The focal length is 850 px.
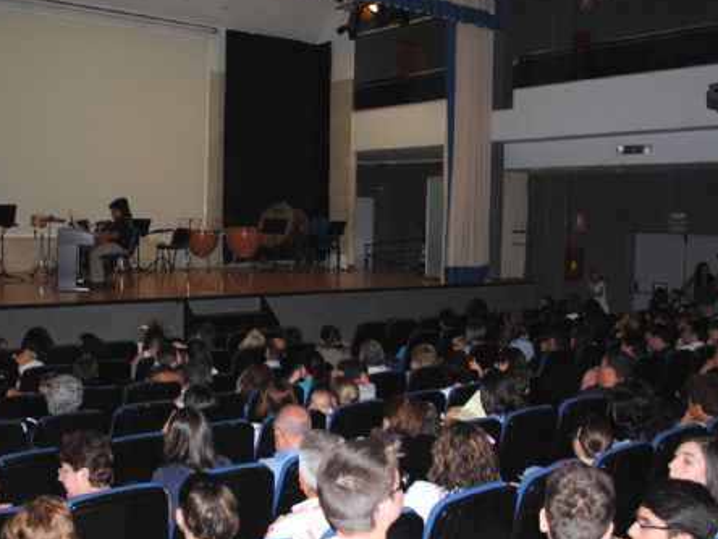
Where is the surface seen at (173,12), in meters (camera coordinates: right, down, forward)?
(-3.43, -4.76, 15.67)

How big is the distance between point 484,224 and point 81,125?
7.28 metres

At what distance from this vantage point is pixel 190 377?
5.92m

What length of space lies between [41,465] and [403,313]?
30.1ft

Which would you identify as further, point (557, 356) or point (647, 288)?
point (647, 288)

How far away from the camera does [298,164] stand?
1784 centimetres

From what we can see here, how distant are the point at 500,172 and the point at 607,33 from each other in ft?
10.3

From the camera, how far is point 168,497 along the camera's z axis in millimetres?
3358

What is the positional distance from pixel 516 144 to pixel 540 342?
725 cm

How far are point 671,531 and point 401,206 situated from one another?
16.1m

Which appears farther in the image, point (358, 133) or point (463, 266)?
point (358, 133)

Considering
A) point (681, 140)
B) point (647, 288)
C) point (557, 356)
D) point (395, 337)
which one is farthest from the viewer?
point (647, 288)

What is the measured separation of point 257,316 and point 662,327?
201 inches

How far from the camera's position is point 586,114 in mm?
12849

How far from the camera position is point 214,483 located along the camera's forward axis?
2.68 meters

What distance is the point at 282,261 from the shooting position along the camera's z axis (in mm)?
16448

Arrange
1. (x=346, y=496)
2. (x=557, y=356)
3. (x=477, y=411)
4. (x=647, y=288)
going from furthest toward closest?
(x=647, y=288) > (x=557, y=356) > (x=477, y=411) > (x=346, y=496)

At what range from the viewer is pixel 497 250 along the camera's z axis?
48.4 feet

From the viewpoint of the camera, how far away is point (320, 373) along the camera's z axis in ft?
20.2

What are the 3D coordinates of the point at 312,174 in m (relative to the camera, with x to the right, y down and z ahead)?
(-0.98, -2.01, 18.01)

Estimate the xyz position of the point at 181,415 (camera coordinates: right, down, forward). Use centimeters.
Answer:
(-79, 65, 378)

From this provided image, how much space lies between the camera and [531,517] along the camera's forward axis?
11.7 feet

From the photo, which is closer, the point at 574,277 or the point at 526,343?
the point at 526,343
